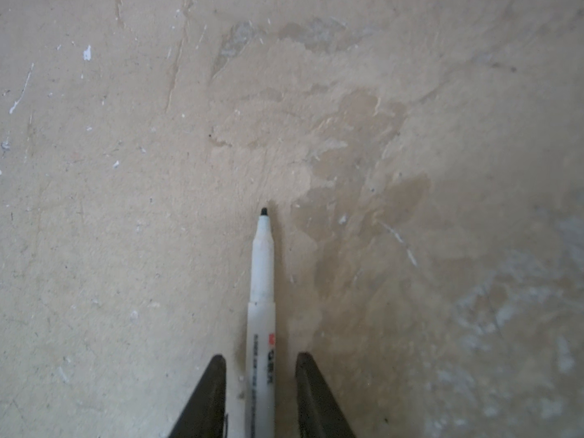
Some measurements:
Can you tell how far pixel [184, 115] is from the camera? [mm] roughly 123 mm
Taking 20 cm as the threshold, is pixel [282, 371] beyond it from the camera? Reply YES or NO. NO
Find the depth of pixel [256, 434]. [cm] roughly 9.0 cm
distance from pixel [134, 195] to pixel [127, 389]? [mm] roughly 77 mm
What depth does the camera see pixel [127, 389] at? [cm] roughly 10.8 cm
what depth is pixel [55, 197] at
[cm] roughly 12.7 cm
